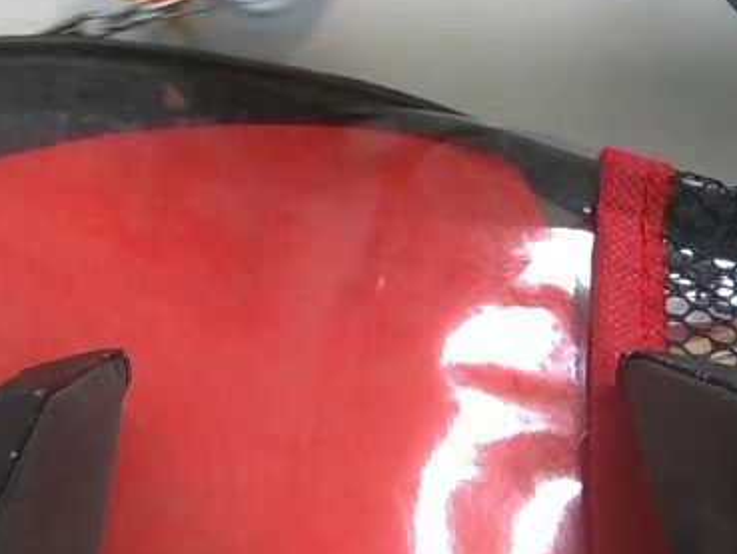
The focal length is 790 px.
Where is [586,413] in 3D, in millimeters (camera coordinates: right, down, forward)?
(30, 19, 110)

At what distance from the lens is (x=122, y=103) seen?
0.488 feet

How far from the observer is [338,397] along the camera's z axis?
0.111 meters

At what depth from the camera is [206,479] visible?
0.330ft

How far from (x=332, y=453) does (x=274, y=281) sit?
33 mm

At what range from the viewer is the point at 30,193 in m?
0.134

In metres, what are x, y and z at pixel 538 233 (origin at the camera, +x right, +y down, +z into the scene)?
(0.028, -0.007, 0.133)

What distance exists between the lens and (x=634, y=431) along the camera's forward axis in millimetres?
106

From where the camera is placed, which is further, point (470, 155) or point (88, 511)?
point (470, 155)

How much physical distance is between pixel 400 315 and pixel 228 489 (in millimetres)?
38

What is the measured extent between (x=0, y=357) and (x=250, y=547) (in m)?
0.048

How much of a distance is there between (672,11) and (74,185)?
0.191m

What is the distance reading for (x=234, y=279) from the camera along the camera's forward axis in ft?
0.412

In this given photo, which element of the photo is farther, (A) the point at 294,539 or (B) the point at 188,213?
(B) the point at 188,213

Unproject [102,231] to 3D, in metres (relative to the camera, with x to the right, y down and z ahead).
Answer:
(-0.045, -0.008, 0.130)

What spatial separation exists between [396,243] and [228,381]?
0.037 m

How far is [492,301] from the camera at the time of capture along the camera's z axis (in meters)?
0.123

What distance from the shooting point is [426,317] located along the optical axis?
0.121 meters

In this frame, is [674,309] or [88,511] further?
[674,309]

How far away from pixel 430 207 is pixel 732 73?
0.129 metres

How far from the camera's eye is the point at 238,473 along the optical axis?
0.333ft

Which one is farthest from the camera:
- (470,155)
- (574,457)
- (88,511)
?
(470,155)

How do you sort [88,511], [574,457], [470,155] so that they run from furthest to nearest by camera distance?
[470,155] → [574,457] → [88,511]
